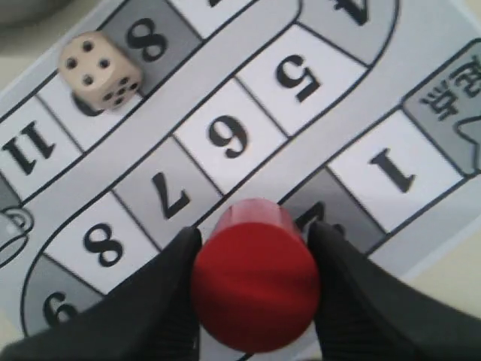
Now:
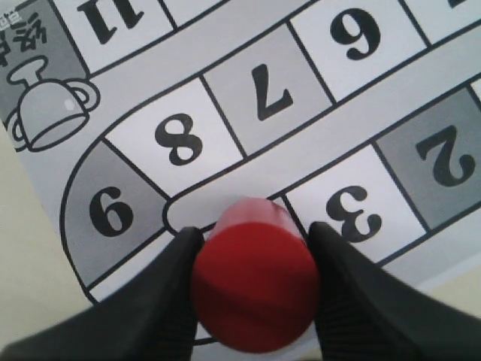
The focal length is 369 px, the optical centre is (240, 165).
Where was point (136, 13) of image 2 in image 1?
[49, 145]
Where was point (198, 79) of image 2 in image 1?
[109, 192]
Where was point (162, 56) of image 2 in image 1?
[77, 178]
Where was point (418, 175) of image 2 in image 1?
hidden
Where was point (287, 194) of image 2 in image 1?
hidden
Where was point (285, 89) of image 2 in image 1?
[182, 190]
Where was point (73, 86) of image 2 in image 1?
[10, 214]
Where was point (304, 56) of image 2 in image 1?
[192, 161]
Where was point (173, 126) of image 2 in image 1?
[97, 234]
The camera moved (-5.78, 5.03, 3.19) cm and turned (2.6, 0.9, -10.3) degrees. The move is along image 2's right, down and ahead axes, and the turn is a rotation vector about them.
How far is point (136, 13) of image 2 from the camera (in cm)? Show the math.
Match in image 1: (49, 145)
Lens distortion: small
With the camera's turn undone = (49, 145) rotated by (-2.6, -0.9, 10.3) degrees = (48, 127)
Shift in y = 127 - 13 = 114 px
Pixels from centre = 127 - 165 = -38 px
Depth = (focal length · move down - pixels from centre · move ahead) / shift = (369 · 5.03 - (-38) · 3.19) / 114 = (1856.07 - (-121.22)) / 114 = 1977.29 / 114 = 17.3 cm
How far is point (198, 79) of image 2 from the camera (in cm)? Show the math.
Match in image 1: (109, 192)
Lens distortion: small
With the camera's turn undone = (109, 192) rotated by (-2.6, -0.9, 10.3) degrees = (98, 184)
Shift in y = 184 - 79 = 105 px
Pixels from centre = 184 - 165 = 19 px
Depth = (focal length · move down - pixels from centre · move ahead) / shift = (369 · 5.03 - 19 · 3.19) / 105 = (1856.07 - 60.61) / 105 = 1795.46 / 105 = 17.1 cm
